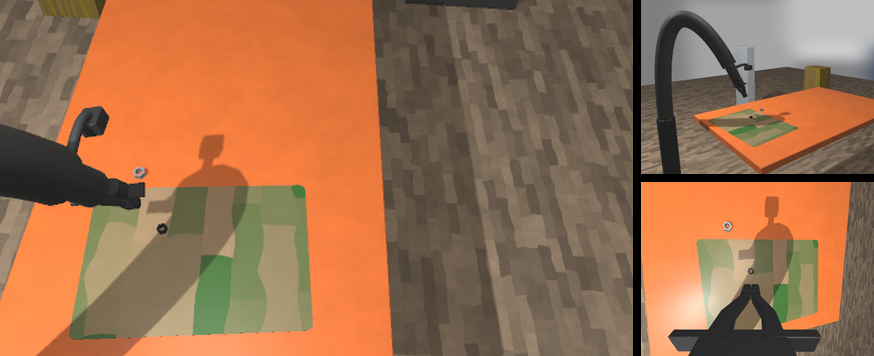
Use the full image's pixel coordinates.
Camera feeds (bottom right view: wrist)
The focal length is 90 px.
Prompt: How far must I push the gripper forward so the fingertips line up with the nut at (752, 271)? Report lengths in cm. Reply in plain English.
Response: In the gripper's forward direction, the gap from the tips to the nut at (752, 271) measures 10.9 centimetres.

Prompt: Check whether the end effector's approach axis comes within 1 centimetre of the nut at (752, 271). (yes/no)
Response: no

